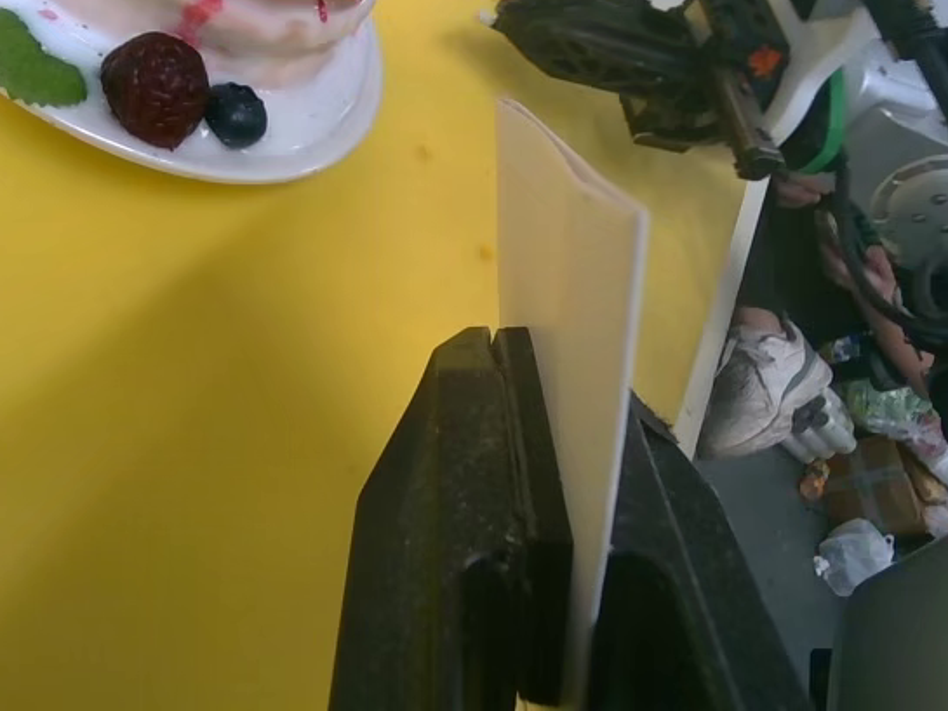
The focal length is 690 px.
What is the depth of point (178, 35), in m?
0.12
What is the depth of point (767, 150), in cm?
21.6
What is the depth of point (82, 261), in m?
0.12
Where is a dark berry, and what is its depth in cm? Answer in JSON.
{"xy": [152, 77], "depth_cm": 11.4}
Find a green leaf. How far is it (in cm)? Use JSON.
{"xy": [37, 77], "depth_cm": 11.0}
